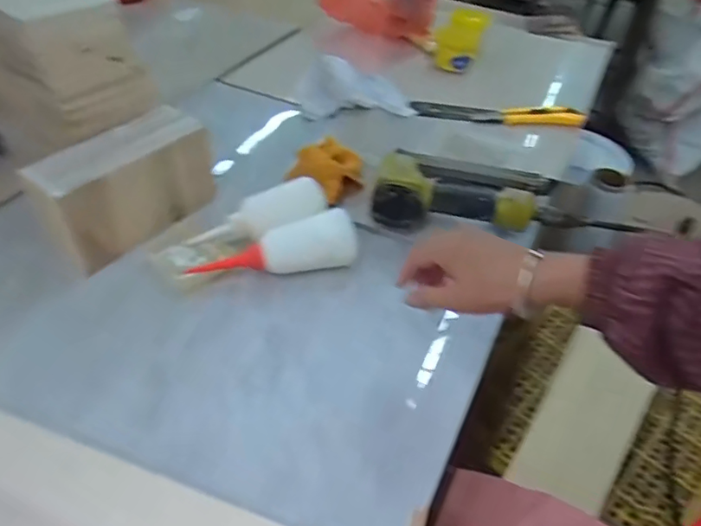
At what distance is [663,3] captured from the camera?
203.9cm

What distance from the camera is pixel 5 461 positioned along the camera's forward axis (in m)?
0.428

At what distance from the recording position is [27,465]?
1.401 feet

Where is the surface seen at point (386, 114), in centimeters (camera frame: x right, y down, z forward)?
(5.7, -23.8, 87.5)

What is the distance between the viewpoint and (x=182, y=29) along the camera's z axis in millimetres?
1164

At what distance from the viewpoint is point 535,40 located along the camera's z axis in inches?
47.83

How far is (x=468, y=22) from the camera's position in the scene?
3.577 feet

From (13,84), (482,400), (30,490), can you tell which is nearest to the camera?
(30,490)

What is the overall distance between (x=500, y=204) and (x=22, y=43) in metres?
0.545

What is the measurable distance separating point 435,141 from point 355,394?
0.476 m

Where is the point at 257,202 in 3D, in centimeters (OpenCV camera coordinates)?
(-10.8, -7.0, 63.4)

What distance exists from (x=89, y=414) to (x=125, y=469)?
0.067m

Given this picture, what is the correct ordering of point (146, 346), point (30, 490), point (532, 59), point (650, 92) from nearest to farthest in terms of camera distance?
1. point (30, 490)
2. point (146, 346)
3. point (532, 59)
4. point (650, 92)

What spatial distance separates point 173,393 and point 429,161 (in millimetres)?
444

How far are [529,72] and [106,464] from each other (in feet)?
4.033

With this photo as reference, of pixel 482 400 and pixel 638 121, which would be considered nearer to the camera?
pixel 482 400

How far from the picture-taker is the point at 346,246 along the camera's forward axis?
0.607 metres

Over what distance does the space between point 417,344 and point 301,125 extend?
1.476 ft

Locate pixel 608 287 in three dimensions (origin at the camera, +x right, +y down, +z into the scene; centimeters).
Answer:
(17.4, 1.7, 36.8)

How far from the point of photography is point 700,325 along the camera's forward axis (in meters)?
0.350

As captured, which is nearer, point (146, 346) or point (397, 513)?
point (397, 513)

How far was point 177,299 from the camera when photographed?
0.572m

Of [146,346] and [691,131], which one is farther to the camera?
[691,131]
